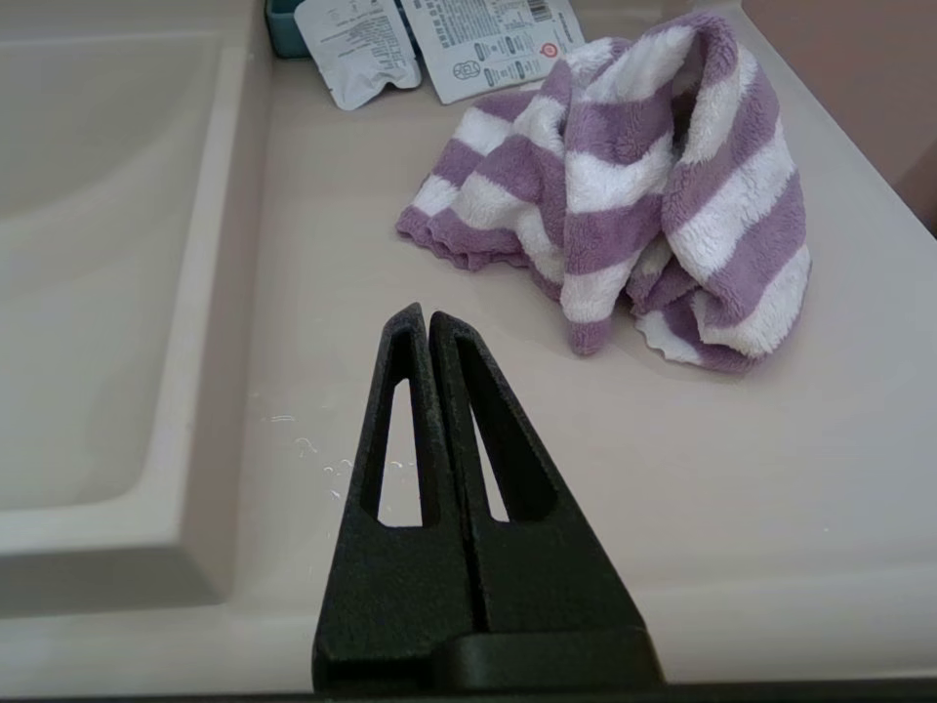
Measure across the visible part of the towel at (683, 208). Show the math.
True size ≈ 17.5 cm
Opposite edges: (513, 93), (805, 291)
Size in pixels = sqrt((805 - 513)^2 + (291 - 93)^2) = 353 px
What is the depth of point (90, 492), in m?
0.294
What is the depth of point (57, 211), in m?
0.435
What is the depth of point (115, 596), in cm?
23.7
